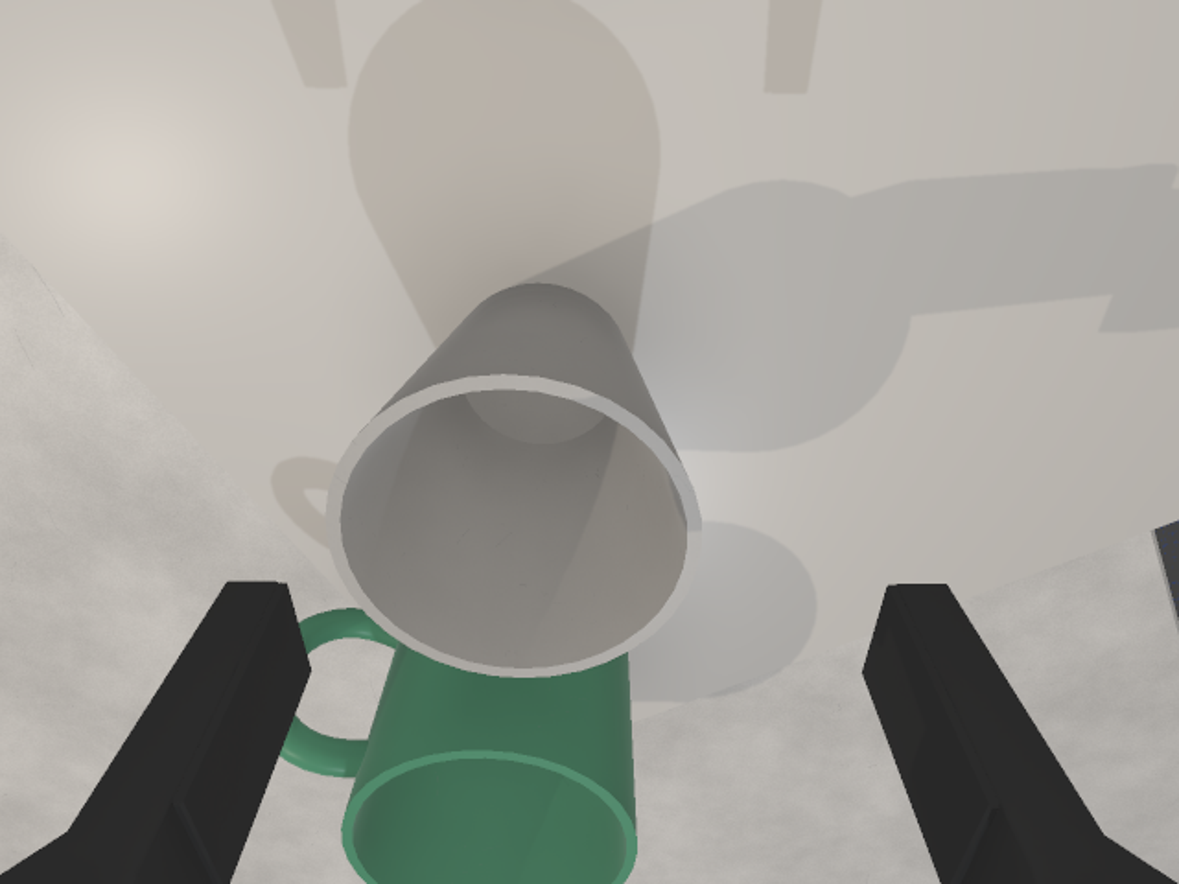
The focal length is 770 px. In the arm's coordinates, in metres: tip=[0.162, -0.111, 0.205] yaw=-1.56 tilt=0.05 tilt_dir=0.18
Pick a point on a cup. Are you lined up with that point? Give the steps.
Cup: pixel (518, 496)
Where the gripper would land: (591, 357)
Offset right in the picture ≈ -0.021 m
Offset up in the picture ≈ -0.033 m
Picture right, in the arm's axes = (cos(yaw), sin(yaw)) = (cos(-1.56), sin(-1.56)) = (0.011, -1.000)
Picture up, in the arm's axes = (-sin(yaw), cos(yaw)) = (1.000, 0.011)
Move = offset right × picture right + offset up × picture up = -0.021 × (0.011, -1.000) + (-0.033) × (1.000, 0.011) = (-0.033, 0.021) m
Goal = tip + move = (0.162, -0.111) + (-0.033, 0.021) = (0.129, -0.090) m
Distance to move = √((-0.033)² + 0.021²) = 0.039 m
Lined up (within 0.02 m)? 0.039 ≥ 0.02, so no
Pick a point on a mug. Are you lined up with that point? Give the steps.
Mug: pixel (481, 798)
Where the gripper would land: (591, 357)
Offset right in the picture ≈ -0.037 m
Offset up in the picture ≈ -0.146 m
Picture right, in the arm's axes = (cos(yaw), sin(yaw)) = (cos(-1.56), sin(-1.56)) = (0.011, -1.000)
Picture up, in the arm's axes = (-sin(yaw), cos(yaw)) = (1.000, 0.011)
Move = offset right × picture right + offset up × picture up = -0.037 × (0.011, -1.000) + (-0.146) × (1.000, 0.011) = (-0.146, 0.035) m
Goal = tip + move = (0.162, -0.111) + (-0.146, 0.035) = (0.016, -0.076) m
Distance to move = √((-0.146)² + 0.035²) = 0.150 m
Lined up (within 0.02 m)? 0.150 ≥ 0.02, so no
